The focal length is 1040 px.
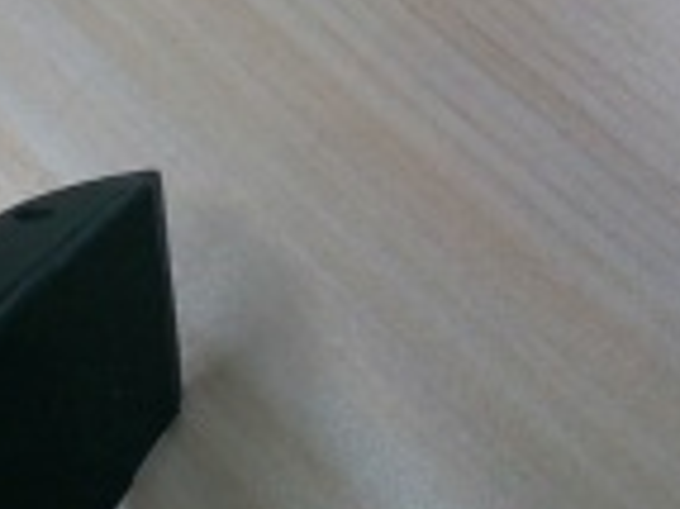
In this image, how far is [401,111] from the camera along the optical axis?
111 mm

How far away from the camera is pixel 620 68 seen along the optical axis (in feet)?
0.35

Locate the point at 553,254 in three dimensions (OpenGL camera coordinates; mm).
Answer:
(21, 0, -103)

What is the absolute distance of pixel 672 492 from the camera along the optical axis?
93 millimetres

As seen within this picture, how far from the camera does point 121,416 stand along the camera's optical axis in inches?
3.22

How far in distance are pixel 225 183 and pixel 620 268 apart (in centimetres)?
4.2

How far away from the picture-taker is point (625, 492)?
3.70 inches

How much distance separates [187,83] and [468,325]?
0.04 meters

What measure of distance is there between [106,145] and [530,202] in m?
0.05

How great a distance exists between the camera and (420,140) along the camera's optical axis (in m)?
0.11

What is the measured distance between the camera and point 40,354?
0.237 ft

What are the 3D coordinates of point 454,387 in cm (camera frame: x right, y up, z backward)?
(1.1, -1.3, -10.0)

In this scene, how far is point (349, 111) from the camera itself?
113 mm

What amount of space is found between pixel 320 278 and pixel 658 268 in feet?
0.11

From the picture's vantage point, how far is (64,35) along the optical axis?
4.84 inches

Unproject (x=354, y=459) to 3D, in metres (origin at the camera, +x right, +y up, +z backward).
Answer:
(0.002, -0.019, -0.100)

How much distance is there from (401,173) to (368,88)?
11 millimetres
